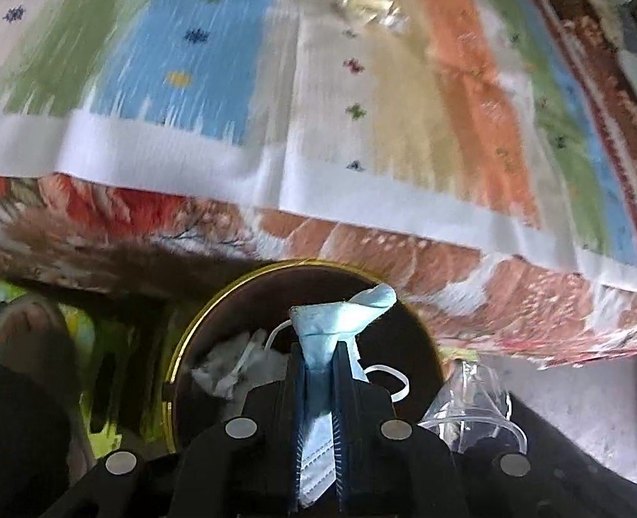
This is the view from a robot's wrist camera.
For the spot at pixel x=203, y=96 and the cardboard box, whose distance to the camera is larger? not in frame
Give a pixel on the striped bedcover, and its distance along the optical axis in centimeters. x=187, y=38, 27.5 centimetres
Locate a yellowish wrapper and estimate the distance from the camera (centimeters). x=374, y=10, 34.8 centimetres
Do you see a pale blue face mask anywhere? yes
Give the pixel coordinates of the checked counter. not visible
